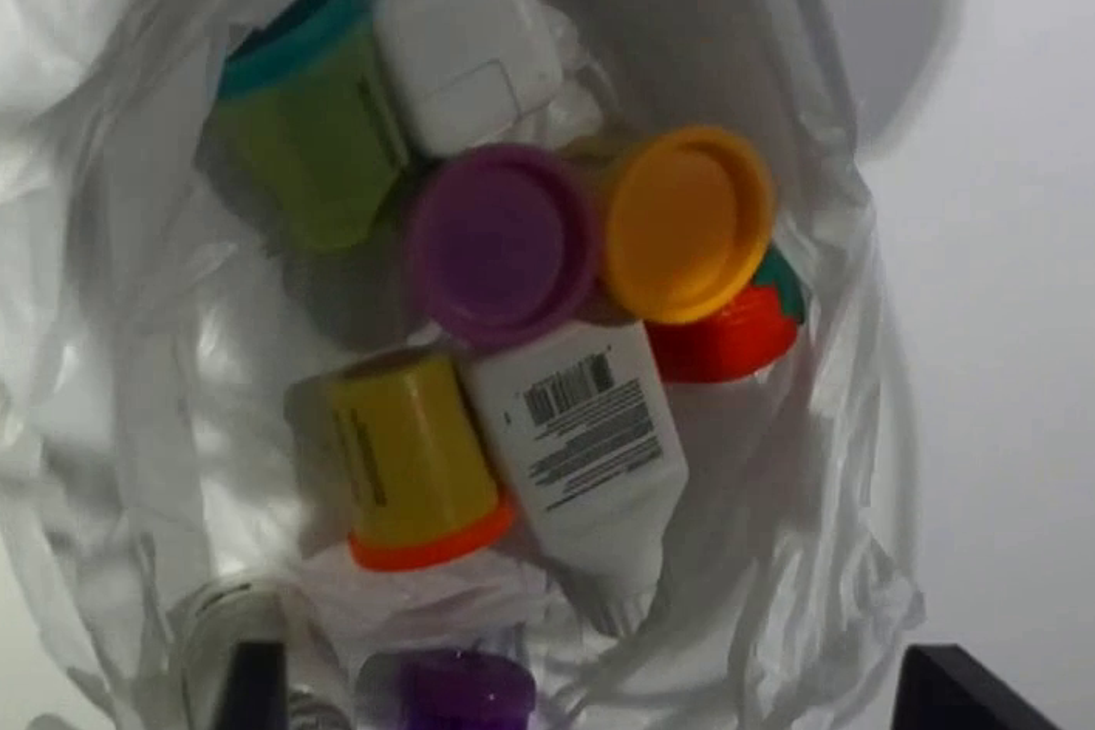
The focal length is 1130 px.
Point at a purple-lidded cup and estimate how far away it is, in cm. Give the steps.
Position in the image: (504, 245)
Edges: (491, 145), (512, 344)
Size in the image = √((512 - 491)² + (344 - 145)²) = 200 px
Physical size ≈ 5.0 cm
Distance from the camera = focal length × physical size / size in the image = 1130 × 5.0 / 200 = 28.2 cm
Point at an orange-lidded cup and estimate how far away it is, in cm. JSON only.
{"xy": [689, 225], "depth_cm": 30.2}
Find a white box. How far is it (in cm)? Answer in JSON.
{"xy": [466, 56], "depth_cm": 29.3}
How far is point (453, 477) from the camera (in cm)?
32.7
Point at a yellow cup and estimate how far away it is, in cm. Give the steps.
Position in the image: (415, 450)
Edges: (375, 360), (442, 563)
Size in the image = √((442 - 375)² + (563 - 360)²) = 214 px
Physical size ≈ 6.1 cm
Distance from the camera = focal length × physical size / size in the image = 1130 × 6.1 / 214 = 32.2 cm
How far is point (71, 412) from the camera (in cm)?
22.8
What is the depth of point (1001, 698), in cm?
13.8
